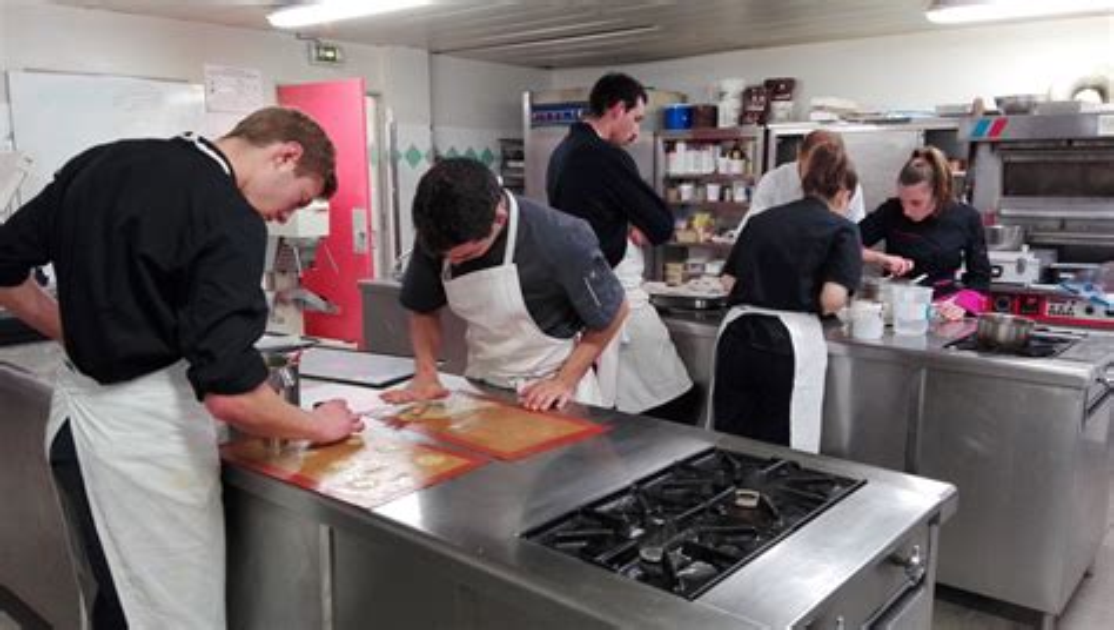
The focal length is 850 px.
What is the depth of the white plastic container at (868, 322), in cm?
282.4
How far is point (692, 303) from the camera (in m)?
3.34
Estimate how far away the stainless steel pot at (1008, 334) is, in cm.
265.6
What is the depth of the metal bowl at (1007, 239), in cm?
446.9
